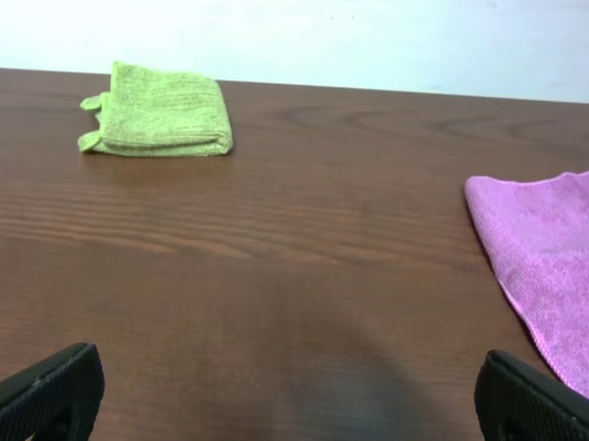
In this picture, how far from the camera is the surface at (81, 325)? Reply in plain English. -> About 268 mm from the camera.
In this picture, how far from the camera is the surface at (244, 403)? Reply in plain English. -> About 235 mm from the camera.
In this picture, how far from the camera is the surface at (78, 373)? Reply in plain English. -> About 85 mm from the camera.
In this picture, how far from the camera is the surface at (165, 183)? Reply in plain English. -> About 393 mm from the camera.
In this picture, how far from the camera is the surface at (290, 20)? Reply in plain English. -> About 565 mm from the camera.
